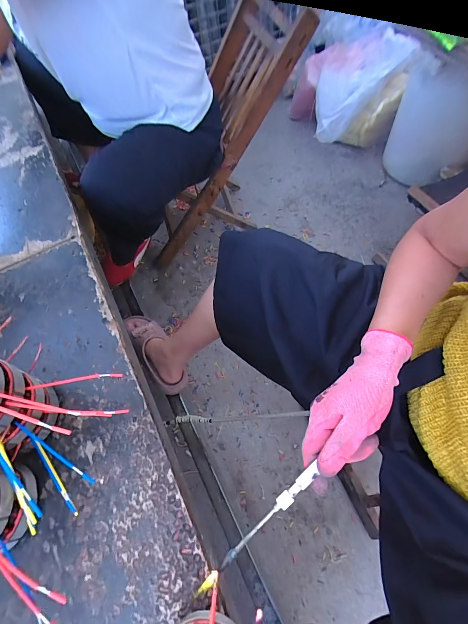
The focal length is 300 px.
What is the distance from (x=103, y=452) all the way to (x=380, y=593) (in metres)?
0.754

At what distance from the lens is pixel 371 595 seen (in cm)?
67.7

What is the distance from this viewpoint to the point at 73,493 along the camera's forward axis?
32.8 centimetres

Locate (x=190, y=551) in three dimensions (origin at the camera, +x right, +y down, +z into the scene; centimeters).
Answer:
(-4.3, 23.5, 29.4)

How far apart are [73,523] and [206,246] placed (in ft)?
3.161

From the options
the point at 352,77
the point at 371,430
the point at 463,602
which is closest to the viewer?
the point at 371,430

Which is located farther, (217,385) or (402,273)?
(217,385)

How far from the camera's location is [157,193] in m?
0.725

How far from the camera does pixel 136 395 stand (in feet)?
1.219

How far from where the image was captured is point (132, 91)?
646mm

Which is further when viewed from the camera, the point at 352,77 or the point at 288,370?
the point at 352,77

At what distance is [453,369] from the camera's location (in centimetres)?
32.5

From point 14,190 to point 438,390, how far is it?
2.594ft

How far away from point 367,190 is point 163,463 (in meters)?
1.259

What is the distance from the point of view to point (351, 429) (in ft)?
0.884

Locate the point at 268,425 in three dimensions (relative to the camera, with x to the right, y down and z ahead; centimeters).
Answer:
(9.9, 32.6, 85.8)

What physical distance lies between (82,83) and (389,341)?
30.10 inches

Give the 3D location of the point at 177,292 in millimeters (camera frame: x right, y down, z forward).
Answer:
(-204, -68, 1074)

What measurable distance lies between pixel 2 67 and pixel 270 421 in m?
1.251

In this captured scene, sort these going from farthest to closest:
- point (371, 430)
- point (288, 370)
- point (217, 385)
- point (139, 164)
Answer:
point (217, 385), point (139, 164), point (288, 370), point (371, 430)

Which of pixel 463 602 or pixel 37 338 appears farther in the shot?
pixel 37 338

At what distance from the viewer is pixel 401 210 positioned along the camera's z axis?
113.8 centimetres

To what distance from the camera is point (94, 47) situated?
21.79 inches
